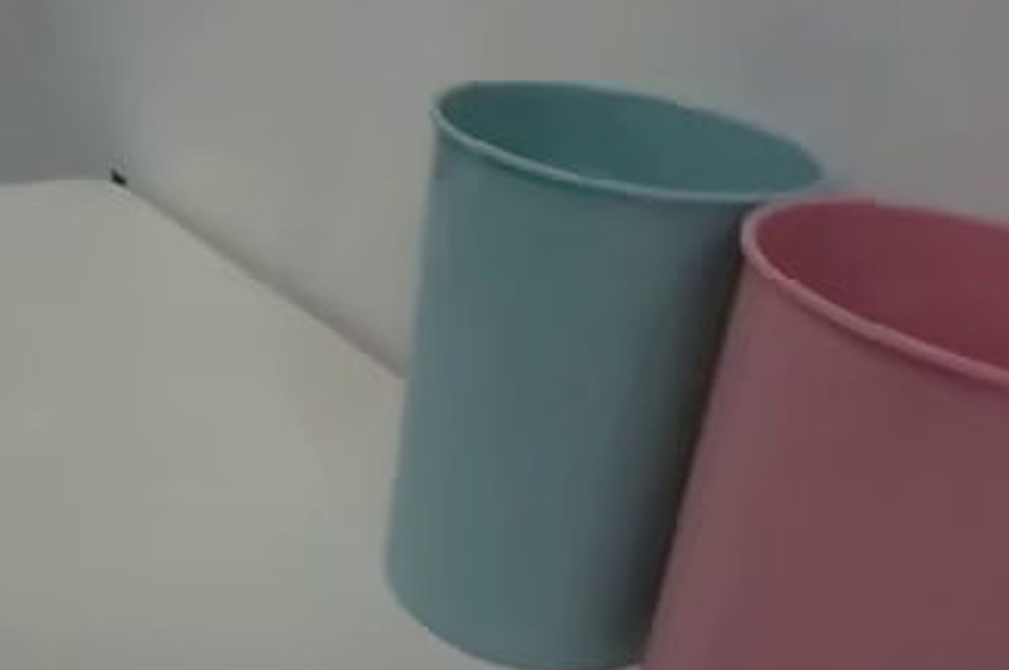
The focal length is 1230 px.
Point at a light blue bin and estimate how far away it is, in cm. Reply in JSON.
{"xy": [569, 389], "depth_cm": 47.6}
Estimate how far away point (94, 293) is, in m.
0.820
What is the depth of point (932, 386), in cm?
32.9
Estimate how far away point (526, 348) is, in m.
0.475
